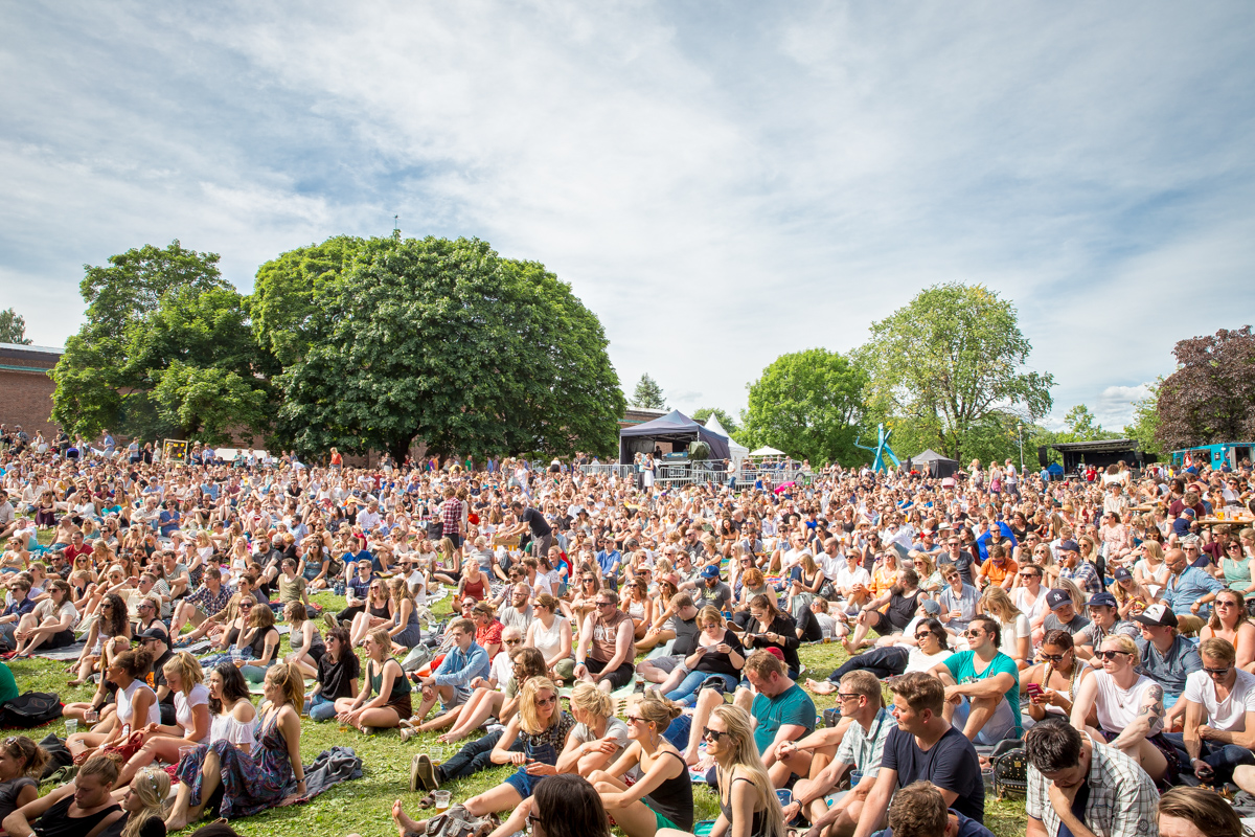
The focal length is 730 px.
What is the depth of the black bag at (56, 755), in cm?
547.7
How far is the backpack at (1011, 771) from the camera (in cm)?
462.9
